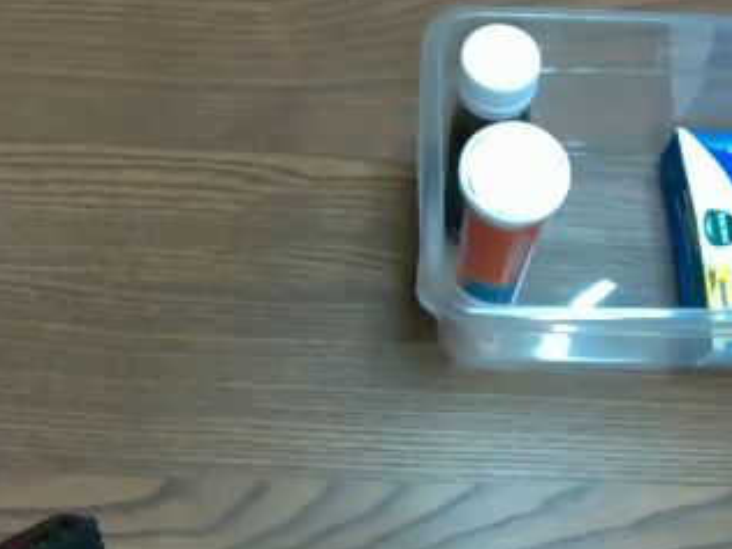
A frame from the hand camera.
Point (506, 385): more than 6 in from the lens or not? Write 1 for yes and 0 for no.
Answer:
1
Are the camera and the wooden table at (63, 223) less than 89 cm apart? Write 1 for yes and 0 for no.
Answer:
1
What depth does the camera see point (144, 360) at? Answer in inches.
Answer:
13.8 in.
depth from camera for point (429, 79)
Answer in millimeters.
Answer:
287 mm.
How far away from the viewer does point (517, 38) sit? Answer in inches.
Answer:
10.7 in.
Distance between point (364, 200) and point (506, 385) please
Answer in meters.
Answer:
0.115 m.
